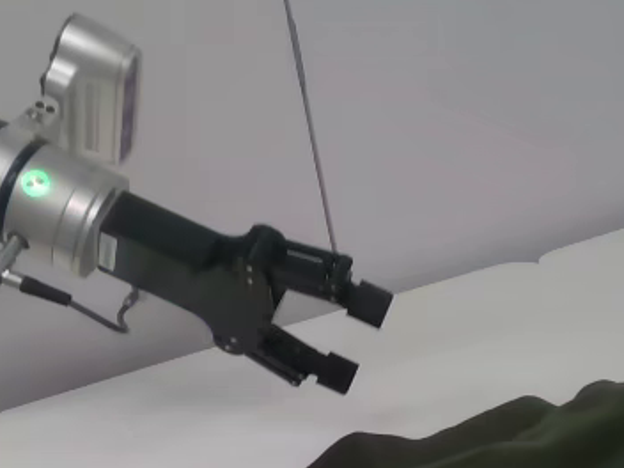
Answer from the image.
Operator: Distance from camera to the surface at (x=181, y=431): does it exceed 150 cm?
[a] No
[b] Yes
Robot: a
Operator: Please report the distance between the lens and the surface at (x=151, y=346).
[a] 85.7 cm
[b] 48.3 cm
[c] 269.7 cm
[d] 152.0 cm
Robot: a
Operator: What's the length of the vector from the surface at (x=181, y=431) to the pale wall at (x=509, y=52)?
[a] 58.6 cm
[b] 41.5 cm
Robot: b
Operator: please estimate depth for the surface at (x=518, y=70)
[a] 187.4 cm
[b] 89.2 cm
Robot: b
